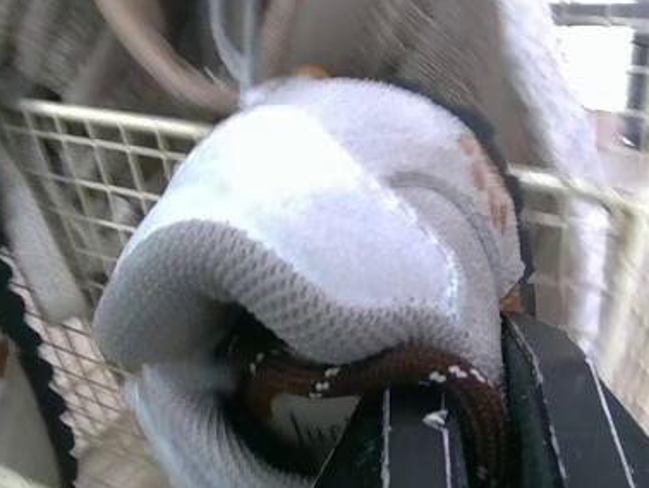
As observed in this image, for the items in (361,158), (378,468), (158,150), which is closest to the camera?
(378,468)

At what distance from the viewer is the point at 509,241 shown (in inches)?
3.72

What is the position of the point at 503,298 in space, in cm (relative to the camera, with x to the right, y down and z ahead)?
(2.4, 0.7, 8.8)

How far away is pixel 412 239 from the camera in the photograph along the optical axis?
0.08 metres

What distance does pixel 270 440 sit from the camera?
81 mm

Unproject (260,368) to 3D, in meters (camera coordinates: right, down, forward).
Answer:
(-0.007, 0.014, 0.079)

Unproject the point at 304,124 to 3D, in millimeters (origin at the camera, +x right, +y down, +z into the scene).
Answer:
(-2, -15, 85)

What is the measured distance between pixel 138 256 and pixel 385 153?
32 mm

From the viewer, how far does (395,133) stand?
0.09 m

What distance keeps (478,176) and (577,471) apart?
4.8 centimetres

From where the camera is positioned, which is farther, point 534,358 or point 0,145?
point 0,145

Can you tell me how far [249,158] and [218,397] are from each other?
0.03 meters

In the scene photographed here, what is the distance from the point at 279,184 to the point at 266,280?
1.2cm

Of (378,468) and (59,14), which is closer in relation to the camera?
(378,468)

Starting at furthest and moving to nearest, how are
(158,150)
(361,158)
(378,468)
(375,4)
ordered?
(158,150) > (375,4) > (361,158) > (378,468)

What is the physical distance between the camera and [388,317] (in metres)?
0.07

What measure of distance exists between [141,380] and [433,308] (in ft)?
0.13

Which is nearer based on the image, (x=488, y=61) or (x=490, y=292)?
(x=490, y=292)

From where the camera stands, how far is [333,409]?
0.244 feet

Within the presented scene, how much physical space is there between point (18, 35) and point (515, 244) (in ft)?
0.47

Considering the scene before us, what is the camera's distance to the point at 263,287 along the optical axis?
69mm

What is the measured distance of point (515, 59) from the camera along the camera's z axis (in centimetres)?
13.3

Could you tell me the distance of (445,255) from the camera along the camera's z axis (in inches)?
3.00
